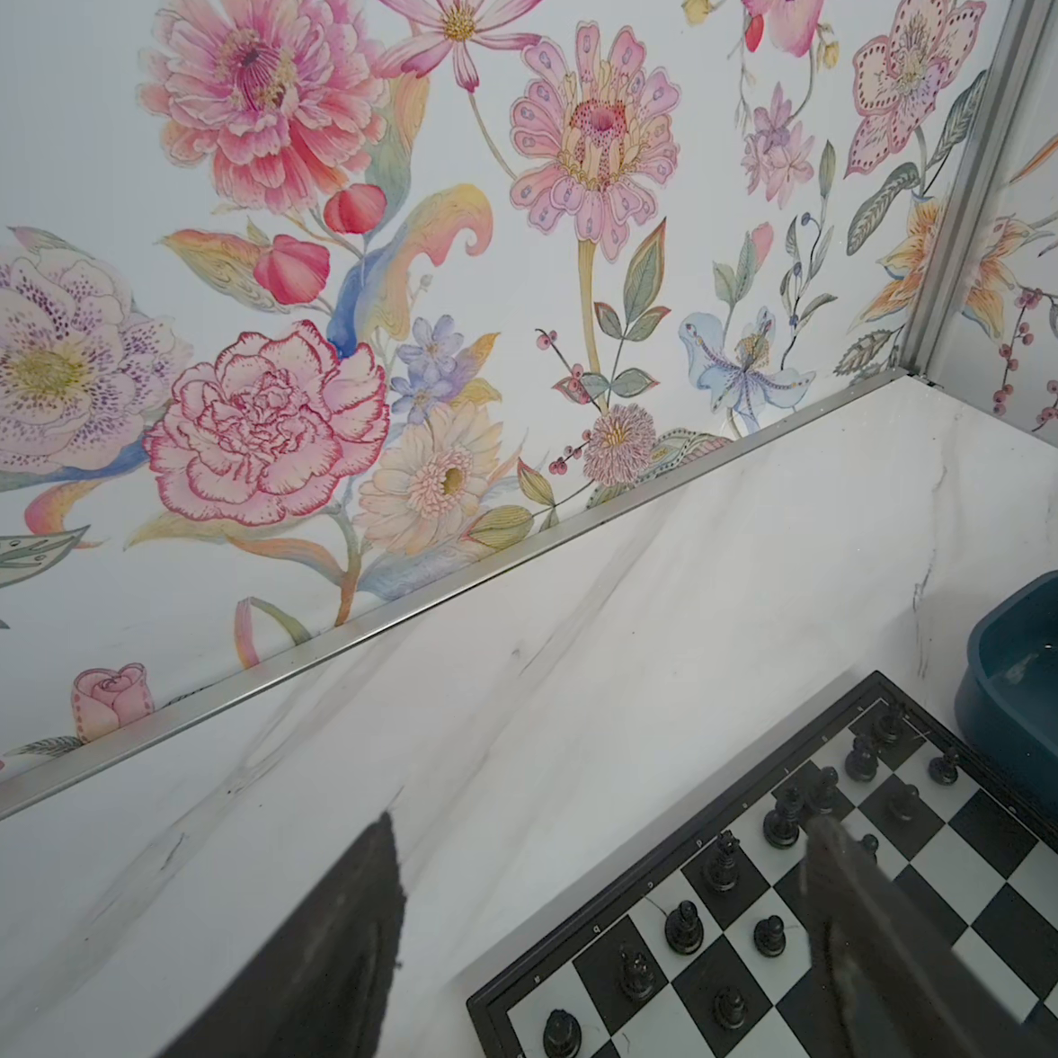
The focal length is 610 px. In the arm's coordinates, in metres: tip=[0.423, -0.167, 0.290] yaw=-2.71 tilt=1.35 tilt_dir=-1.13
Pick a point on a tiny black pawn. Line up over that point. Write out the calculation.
Tiny black pawn: pixel (680, 921)
Spot straight below the gripper: below the picture
Offset right in the picture ≈ 0.037 m
Offset up in the picture ≈ 0.076 m
Picture right, in the arm's axes = (cos(yaw), sin(yaw)) = (cos(-2.71), sin(-2.71)) = (-0.908, -0.418)
Picture up, in the arm's axes = (-sin(yaw), cos(yaw)) = (0.418, -0.908)
Move = offset right × picture right + offset up × picture up = 0.037 × (-0.908, -0.418) + 0.076 × (0.418, -0.908) = (-0.002, -0.084) m
New position = tip + move = (0.423, -0.167) + (-0.002, -0.084) = (0.421, -0.251) m
Distance to move = √((-0.002)² + (-0.084)²) = 0.084 m
Already lined up (within 0.02 m)? 0.084 ≥ 0.02, so no
